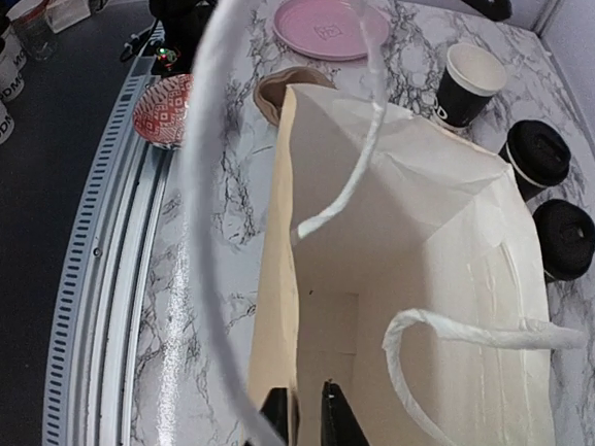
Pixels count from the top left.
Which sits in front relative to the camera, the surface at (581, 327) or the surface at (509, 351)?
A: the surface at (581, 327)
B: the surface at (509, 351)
B
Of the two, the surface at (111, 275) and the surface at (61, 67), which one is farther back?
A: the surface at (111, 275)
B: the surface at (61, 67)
B
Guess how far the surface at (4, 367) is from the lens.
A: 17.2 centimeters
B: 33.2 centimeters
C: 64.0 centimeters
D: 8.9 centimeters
B
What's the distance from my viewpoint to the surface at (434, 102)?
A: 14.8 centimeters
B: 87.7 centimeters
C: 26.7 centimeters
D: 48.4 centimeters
D
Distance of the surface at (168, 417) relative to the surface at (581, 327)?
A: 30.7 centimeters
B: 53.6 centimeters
B
